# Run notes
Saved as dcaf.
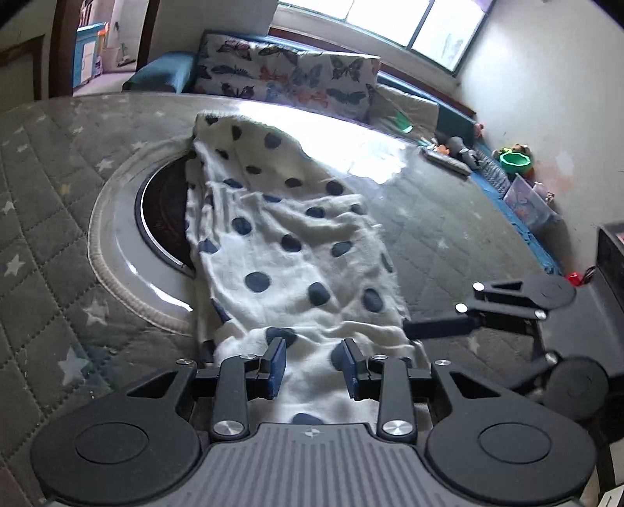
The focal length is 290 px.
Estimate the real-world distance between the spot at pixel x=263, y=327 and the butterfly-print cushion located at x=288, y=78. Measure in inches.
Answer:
69.7 inches
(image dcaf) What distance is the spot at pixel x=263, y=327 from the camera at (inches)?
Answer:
7.3 inches
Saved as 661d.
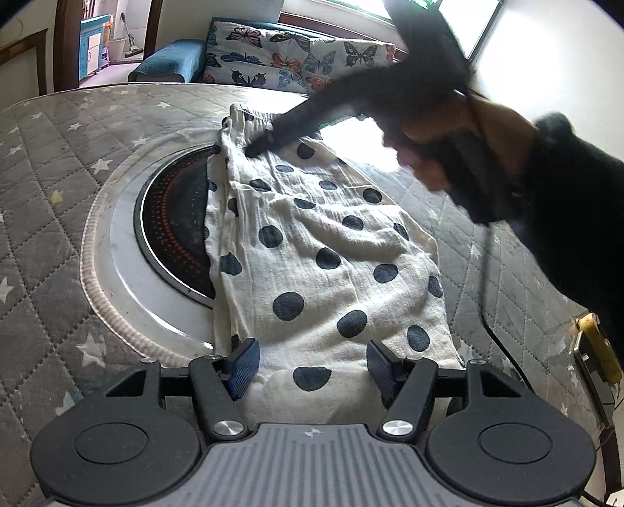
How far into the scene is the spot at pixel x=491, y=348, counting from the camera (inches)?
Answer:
9.3 inches
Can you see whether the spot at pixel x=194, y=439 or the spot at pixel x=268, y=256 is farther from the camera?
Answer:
the spot at pixel x=268, y=256
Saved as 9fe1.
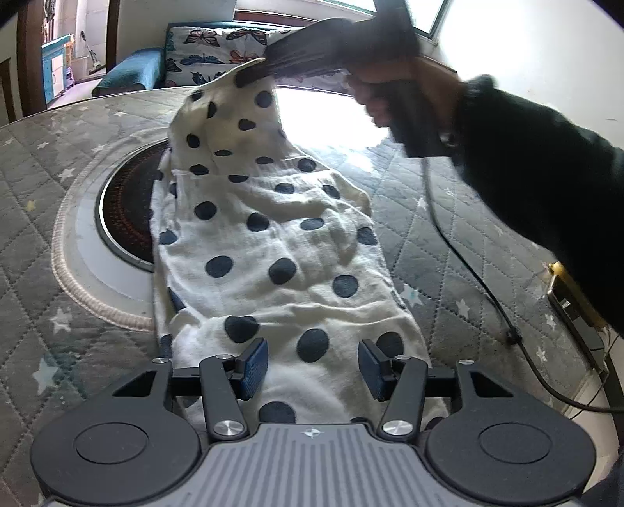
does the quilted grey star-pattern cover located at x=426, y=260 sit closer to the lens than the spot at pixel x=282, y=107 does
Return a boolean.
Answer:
true
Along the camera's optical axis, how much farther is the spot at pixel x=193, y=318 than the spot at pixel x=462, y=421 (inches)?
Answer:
4.1 inches
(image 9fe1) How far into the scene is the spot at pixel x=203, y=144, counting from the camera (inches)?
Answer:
11.1 inches
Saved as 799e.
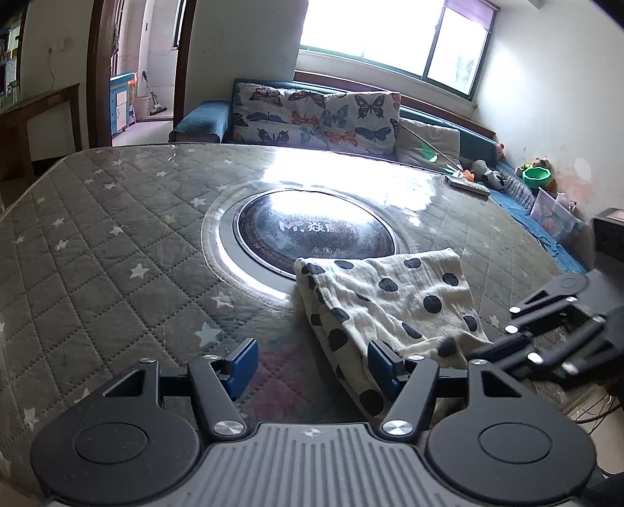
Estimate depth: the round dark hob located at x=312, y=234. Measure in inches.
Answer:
15.7 inches
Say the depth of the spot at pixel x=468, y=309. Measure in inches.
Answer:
11.5 inches
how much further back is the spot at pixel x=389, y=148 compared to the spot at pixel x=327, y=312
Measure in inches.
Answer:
64.5 inches
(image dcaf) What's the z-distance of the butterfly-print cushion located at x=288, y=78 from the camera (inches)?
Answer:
57.5 inches
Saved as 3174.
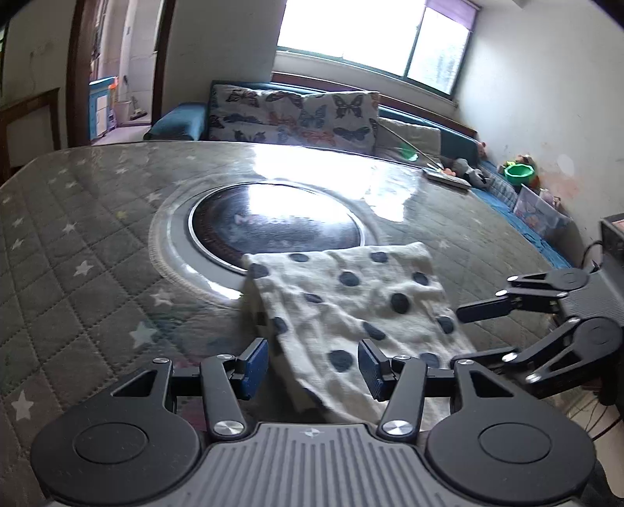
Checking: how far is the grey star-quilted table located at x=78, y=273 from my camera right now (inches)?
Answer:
8.9 inches
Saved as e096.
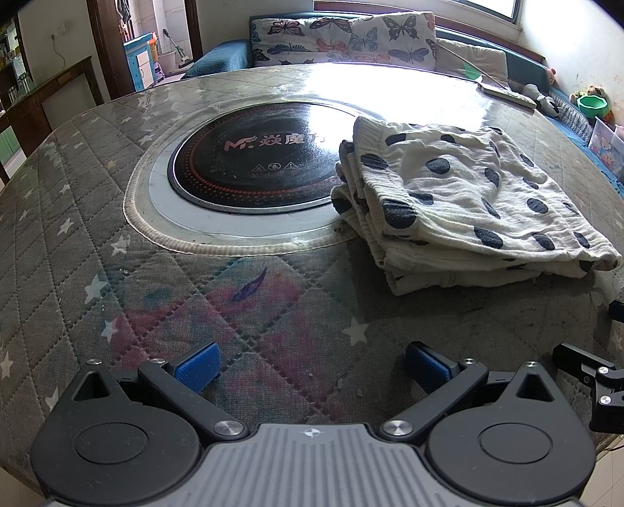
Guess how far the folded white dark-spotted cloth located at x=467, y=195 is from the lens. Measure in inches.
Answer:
6.9 inches
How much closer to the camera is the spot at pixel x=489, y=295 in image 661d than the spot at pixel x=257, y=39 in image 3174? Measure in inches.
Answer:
46.8 inches
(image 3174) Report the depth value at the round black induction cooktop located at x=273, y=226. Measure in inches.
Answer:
14.4 inches
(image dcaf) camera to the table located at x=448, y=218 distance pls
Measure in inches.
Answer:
17.4 inches
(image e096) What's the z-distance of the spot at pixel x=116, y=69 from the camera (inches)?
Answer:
57.5 inches
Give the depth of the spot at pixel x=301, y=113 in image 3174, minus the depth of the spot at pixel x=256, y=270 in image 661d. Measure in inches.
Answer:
58.1 inches
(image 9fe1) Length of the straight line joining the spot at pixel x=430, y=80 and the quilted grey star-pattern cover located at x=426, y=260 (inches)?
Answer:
6.8 inches
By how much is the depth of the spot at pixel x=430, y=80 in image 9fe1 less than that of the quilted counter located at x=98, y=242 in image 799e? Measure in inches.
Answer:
4.5 inches
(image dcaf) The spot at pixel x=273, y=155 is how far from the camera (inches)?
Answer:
13.0 inches
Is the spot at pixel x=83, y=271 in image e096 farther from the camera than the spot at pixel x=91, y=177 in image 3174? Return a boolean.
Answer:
false
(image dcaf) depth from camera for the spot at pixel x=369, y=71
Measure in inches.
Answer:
60.8 inches
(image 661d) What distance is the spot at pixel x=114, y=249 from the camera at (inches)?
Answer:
7.2 inches
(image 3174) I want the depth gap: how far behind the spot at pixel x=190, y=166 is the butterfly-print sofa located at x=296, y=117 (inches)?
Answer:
48.2 inches
